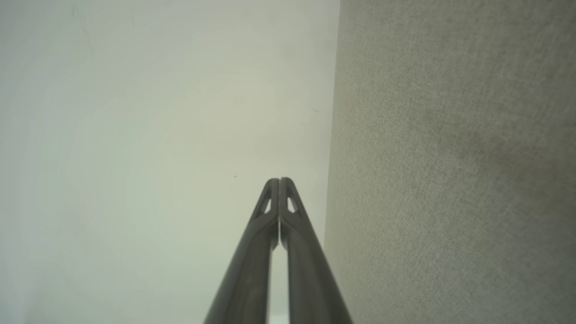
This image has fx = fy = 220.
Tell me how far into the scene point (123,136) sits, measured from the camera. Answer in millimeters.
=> 473 millimeters, roughly.
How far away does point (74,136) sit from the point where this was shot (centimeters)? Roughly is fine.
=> 46 centimeters.
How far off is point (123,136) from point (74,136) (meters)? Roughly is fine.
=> ~0.11 meters
